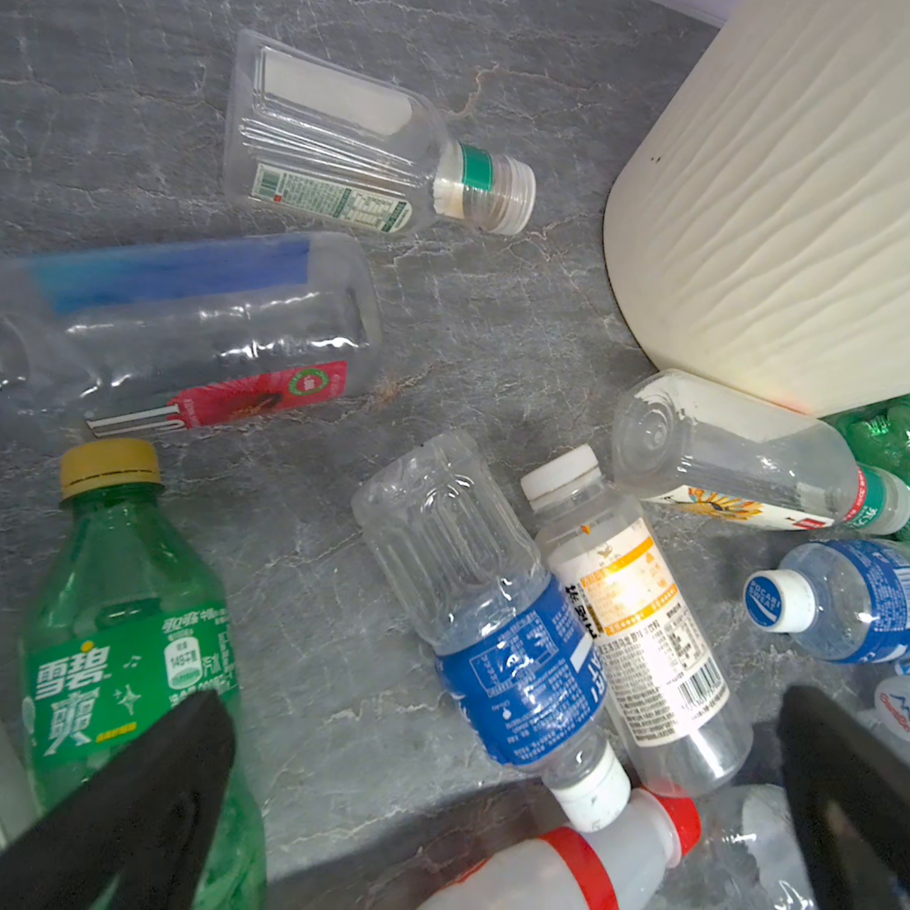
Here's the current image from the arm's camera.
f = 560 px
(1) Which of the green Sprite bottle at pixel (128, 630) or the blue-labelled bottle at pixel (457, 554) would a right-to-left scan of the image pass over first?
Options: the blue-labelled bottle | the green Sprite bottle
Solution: the blue-labelled bottle
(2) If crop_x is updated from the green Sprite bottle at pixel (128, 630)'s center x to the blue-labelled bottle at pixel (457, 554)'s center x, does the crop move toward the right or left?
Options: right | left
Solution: right
